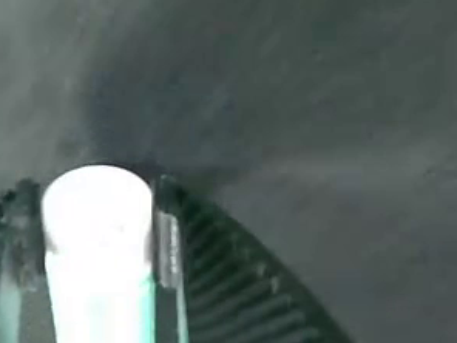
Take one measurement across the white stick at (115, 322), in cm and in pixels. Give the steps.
Physical size ≈ 1.9 cm
Edges: (55, 323), (155, 322)
Size in the image = √((155 - 55)² + (323 - 322)²) = 100 px
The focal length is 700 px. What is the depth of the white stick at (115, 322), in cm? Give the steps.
Distance = focal length · physical size / size in the image = 700 · 1.9 / 100 = 13.3 cm
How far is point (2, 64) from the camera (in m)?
0.12
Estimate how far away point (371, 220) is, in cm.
13.4
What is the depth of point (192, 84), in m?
0.12
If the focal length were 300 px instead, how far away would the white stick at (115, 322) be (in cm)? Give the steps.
Distance = focal length · physical size / size in the image = 300 · 1.9 / 100 = 5.7 cm
